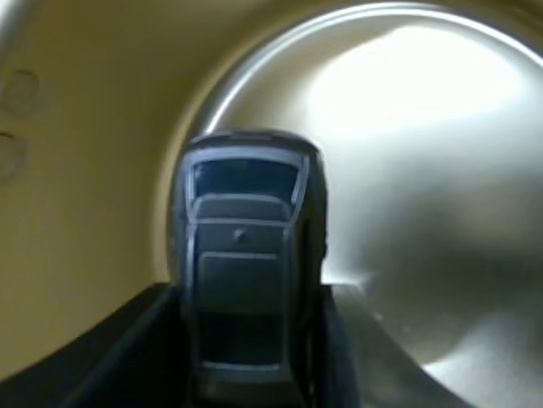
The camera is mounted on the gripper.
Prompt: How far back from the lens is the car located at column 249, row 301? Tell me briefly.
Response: Approximately 10.5 cm.

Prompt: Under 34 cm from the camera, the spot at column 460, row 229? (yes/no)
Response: Yes

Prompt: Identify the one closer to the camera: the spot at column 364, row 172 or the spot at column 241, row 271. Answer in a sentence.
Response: The spot at column 241, row 271 is in front.

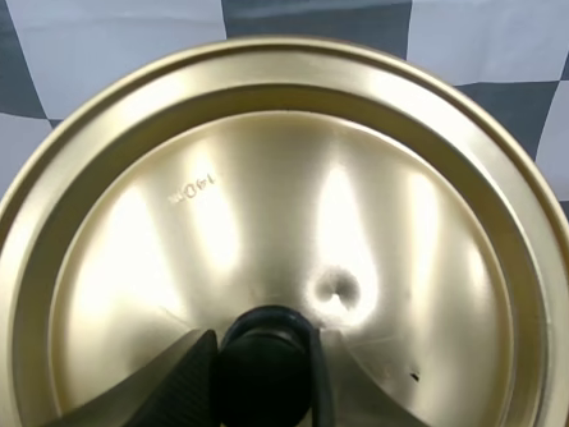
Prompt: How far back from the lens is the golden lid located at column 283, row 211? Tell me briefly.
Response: Approximately 15.4 cm.

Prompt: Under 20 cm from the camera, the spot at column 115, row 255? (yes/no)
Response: Yes

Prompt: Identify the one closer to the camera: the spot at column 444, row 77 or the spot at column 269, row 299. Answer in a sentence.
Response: The spot at column 269, row 299 is in front.

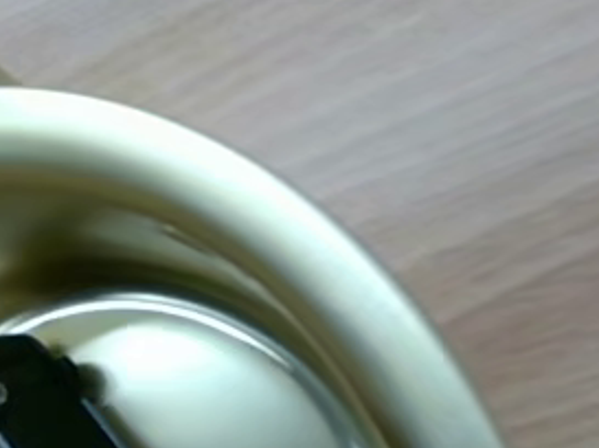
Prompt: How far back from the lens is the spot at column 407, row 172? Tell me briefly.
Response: Approximately 17.8 cm.

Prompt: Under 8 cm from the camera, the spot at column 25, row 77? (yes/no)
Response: No

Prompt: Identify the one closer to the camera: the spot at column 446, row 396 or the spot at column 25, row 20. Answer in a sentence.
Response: The spot at column 446, row 396 is in front.

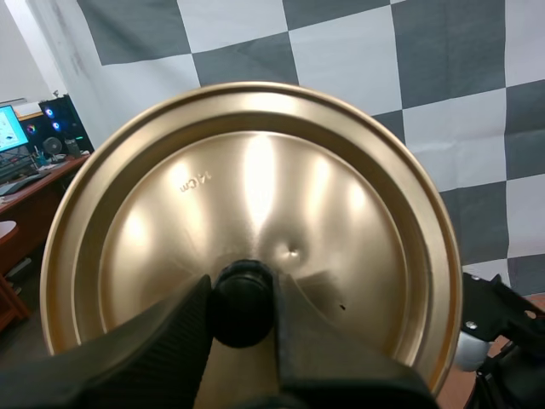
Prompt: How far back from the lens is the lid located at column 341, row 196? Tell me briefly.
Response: Approximately 14.9 cm.

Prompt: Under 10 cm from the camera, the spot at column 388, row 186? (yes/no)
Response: No

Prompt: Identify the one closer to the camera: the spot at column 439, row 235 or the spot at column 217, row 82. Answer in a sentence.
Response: The spot at column 439, row 235 is in front.

